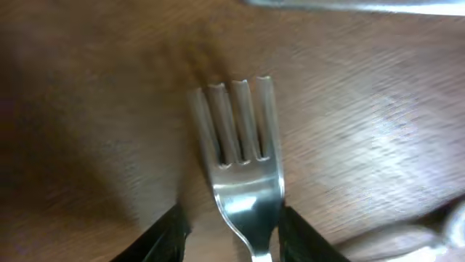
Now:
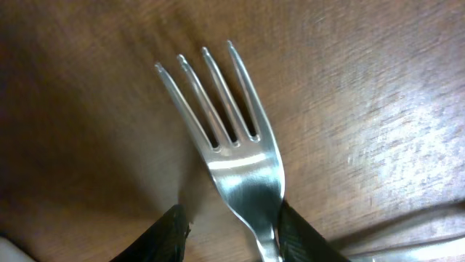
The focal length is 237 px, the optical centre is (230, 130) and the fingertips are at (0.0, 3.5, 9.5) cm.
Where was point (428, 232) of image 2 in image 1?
[391, 246]
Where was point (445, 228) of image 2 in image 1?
[405, 243]
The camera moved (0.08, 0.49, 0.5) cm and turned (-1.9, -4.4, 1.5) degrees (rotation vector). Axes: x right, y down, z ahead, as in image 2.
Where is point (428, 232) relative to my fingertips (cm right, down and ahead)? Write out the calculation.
Same point in image 1: (391, 246)
Lens distortion: small
With the camera's turn undone = (391, 246) rotated by (1.9, 4.4, -1.5) degrees = (419, 238)
Disparity in x = 419 − 428 = -9 px, too small to triangulate
Depth by eye ≈ 9.3 cm
Right of the camera ≈ 7.9 cm
Down from the camera ≈ 4.1 cm
From the fingertips = (right, down, depth) − fingertips = (7.9, 4.1, 9.3) − (0.0, 3.5, 9.5) = (7.9, 0.6, -0.2) cm
Between the fingers? no
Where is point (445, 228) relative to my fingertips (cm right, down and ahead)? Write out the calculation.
Same point in image 1: (405, 243)
Lens distortion: small, but the parallax is too slight for a reliable depth
Depth by eye ≈ 9.2 cm
Right of the camera = (x − centre x) × depth ÷ focal length = (445 − 230) × 9.2 ÷ 237 = 8.3 cm
Down from the camera = (y − centre y) × depth ÷ focal length = (228 − 130) × 9.2 ÷ 237 = 3.8 cm
From the fingertips = (right, down, depth) − fingertips = (8.3, 3.8, 9.2) − (0.0, 3.5, 9.5) = (8.3, 0.3, -0.3) cm
Between the fingers? no
